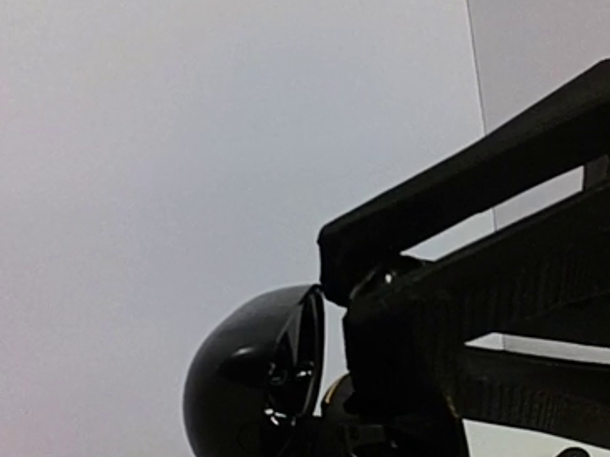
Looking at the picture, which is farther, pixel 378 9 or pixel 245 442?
pixel 378 9

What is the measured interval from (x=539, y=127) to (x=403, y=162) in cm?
77.0

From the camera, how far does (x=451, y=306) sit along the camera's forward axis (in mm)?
78

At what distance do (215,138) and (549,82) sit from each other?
0.550 meters

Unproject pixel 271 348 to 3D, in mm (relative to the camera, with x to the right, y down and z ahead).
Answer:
(-5, 18, 85)

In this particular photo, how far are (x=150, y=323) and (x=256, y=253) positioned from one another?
0.162 metres

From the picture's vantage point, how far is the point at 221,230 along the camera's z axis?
68.5cm

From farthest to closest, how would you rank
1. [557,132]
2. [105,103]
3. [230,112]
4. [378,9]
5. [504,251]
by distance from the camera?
[378,9] → [230,112] → [105,103] → [557,132] → [504,251]

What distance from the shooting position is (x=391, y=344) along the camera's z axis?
0.082m

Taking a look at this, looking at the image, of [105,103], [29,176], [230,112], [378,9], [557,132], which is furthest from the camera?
[378,9]

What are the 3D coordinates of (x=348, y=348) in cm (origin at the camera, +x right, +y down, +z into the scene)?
(0.6, 1.8, 8.6)

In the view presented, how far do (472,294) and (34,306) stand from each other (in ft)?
1.897

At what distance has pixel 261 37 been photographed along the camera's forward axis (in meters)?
0.708

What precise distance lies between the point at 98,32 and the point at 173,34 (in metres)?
0.092

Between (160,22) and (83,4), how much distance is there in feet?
0.314

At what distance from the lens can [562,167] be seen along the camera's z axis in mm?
100

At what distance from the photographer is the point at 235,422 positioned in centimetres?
8.2

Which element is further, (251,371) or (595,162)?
(595,162)

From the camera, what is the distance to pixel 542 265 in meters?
0.073

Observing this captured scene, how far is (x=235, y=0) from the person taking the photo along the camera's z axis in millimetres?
681

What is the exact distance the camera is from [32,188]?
1.817 ft

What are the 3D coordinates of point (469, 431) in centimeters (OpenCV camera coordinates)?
(22.2, 28.1, 72.3)
